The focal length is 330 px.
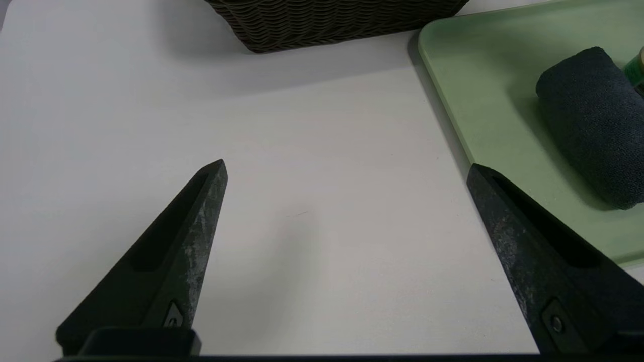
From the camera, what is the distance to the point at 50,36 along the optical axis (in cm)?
34.8

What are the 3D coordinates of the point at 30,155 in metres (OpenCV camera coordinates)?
(-0.259, -0.025, 0.285)

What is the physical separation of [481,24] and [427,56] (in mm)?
86

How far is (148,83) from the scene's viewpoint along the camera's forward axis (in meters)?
0.319

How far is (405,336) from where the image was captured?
22.1cm

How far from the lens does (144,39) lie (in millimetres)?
345

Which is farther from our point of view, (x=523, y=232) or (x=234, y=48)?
(x=234, y=48)

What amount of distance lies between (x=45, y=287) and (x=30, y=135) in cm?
14.7

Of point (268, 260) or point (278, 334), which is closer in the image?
point (278, 334)

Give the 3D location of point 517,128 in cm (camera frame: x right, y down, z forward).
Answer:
(17.7, -4.9, 29.0)

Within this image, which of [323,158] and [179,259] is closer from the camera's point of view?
[179,259]

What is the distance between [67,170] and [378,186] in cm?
26.8

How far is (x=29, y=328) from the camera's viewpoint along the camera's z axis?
22.5 centimetres

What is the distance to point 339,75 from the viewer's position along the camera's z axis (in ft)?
1.052

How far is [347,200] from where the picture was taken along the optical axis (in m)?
0.264

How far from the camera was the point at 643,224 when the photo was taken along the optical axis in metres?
0.251

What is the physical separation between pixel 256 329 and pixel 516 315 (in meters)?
0.182

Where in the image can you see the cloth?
[593, 121]
